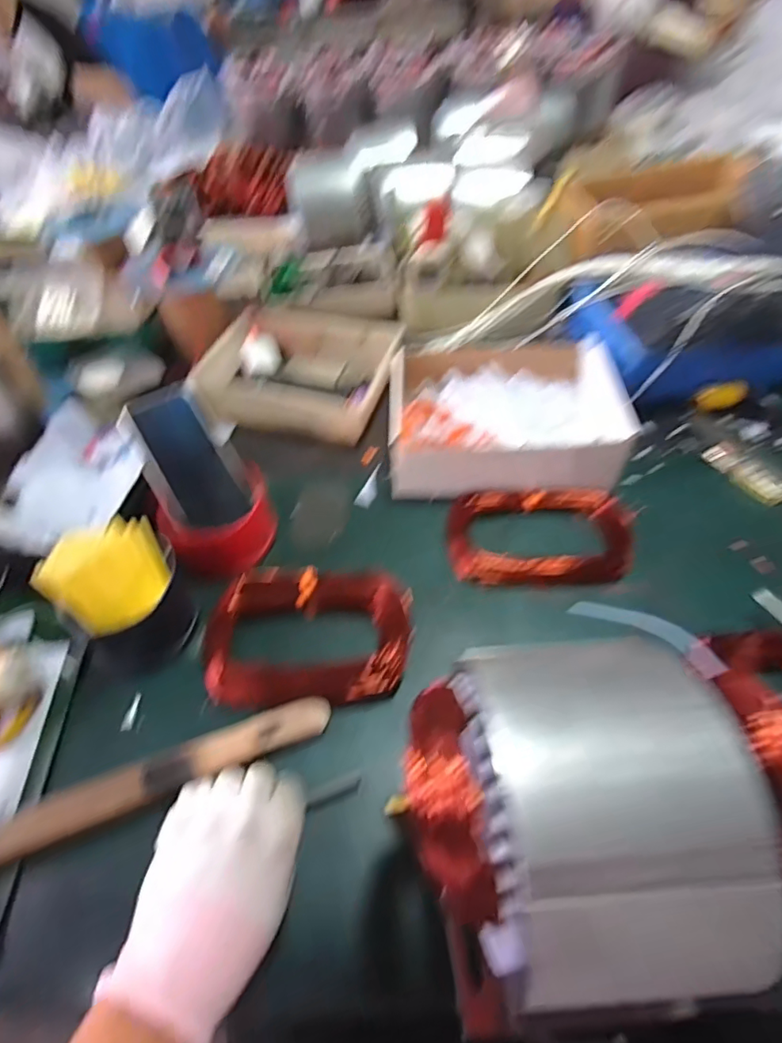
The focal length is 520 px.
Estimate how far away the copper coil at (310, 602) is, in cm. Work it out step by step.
Edges: (203, 639), (410, 639)
True size across the view ≈ 18.4 cm
Apparent size = 410 - 203 = 207 px
Depth = focal length × true size / apparent size = 520 × 18.4 / 207 = 46.2 cm
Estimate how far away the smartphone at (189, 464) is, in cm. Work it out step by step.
Edges: (143, 396), (231, 524)
True size across the view ≈ 15.8 cm
Apparent size = √((231 - 143)² + (524 - 396)²) = 155 px
Depth = focal length × true size / apparent size = 520 × 15.8 / 155 = 53.0 cm
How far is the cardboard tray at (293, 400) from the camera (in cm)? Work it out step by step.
Edges: (203, 355), (385, 387)
True size across the view ≈ 25.7 cm
Apparent size = √((385 - 203)² + (387 - 355)²) = 185 px
Depth = focal length × true size / apparent size = 520 × 25.7 / 185 = 72.2 cm
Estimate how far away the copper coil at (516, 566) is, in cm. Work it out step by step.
Edges: (446, 538), (633, 538)
True size across the view ≈ 18.7 cm
Apparent size = 633 - 446 = 187 px
Depth = focal length × true size / apparent size = 520 × 18.7 / 187 = 52.0 cm
